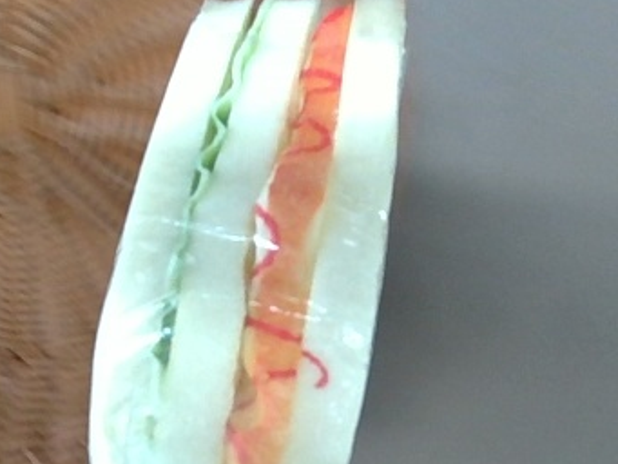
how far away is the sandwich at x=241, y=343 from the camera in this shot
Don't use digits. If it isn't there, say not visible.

eleven centimetres

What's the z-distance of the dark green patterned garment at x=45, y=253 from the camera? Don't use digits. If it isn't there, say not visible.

not visible

